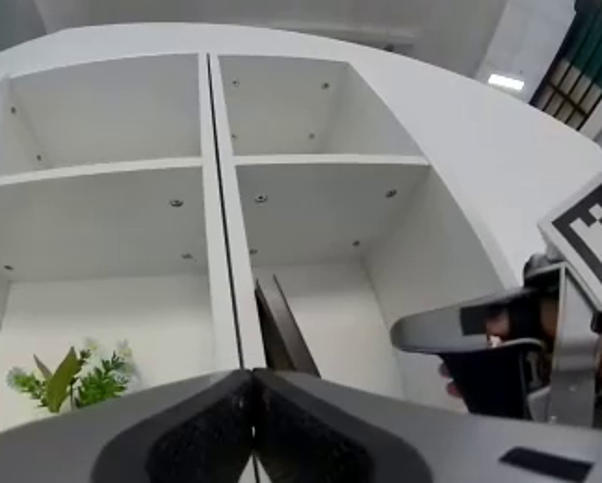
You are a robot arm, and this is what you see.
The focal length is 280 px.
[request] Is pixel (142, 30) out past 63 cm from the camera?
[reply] yes
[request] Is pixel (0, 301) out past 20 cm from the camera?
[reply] yes
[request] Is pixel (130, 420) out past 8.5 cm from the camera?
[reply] no
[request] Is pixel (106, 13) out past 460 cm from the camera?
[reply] no
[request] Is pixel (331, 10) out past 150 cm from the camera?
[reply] yes
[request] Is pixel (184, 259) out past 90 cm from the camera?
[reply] no
